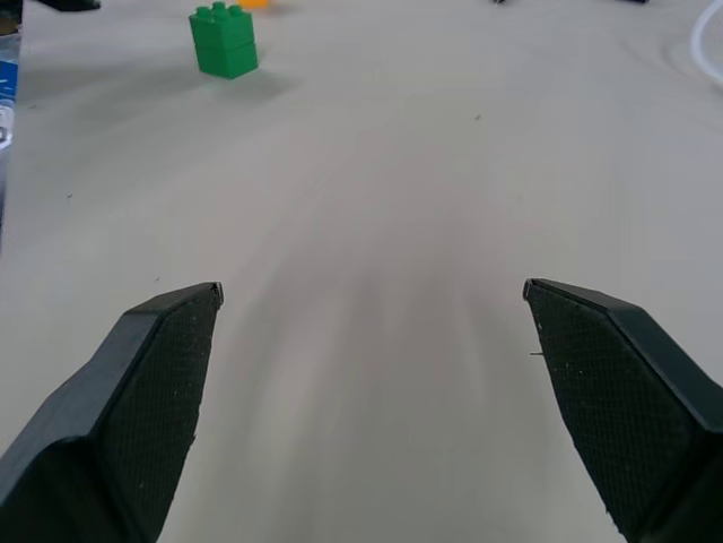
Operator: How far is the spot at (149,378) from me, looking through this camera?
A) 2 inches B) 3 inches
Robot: B
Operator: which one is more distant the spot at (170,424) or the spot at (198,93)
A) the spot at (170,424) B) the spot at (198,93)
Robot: B
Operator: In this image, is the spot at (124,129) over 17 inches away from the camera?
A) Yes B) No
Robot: B
